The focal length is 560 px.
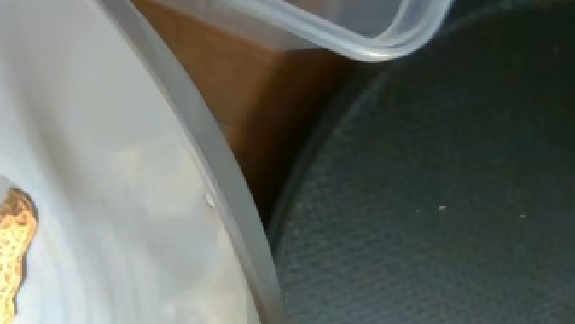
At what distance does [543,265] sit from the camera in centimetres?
28.4

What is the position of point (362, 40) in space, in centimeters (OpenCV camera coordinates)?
(1.9, -3.2, 14.4)

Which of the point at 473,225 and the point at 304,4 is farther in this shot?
the point at 473,225

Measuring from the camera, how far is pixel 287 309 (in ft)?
0.807

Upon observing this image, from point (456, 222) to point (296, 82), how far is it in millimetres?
104

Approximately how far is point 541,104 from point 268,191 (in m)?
0.145

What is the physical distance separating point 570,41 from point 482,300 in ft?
0.449

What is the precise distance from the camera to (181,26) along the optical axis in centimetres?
22.5

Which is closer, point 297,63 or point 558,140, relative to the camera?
point 297,63

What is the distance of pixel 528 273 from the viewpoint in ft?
0.925

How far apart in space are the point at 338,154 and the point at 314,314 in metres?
0.073

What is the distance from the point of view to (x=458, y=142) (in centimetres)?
26.3

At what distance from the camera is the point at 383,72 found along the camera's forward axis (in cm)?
24.5

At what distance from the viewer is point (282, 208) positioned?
236 millimetres

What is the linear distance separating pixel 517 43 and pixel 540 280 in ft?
0.398

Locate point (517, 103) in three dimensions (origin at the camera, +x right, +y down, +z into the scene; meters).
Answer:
(0.112, -0.029, 0.270)

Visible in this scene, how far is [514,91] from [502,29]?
0.099ft

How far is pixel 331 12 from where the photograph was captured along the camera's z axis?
0.241 meters

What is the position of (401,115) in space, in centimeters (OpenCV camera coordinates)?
(5.2, -2.1, 25.2)

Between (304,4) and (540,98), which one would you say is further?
(540,98)

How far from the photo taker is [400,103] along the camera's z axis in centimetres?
25.1
